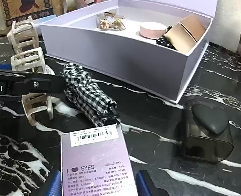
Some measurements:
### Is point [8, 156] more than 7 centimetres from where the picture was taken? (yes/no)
Yes.

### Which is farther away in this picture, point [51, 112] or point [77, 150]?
Point [51, 112] is further away.

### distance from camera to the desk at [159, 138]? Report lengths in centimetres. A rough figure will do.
15 centimetres from the camera.

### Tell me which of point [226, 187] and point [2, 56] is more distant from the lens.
Point [2, 56], I'd say.

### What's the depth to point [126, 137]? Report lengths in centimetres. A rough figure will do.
The camera is 15 centimetres from point [126, 137].

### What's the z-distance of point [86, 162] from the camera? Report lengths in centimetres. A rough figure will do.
That's 12 centimetres.

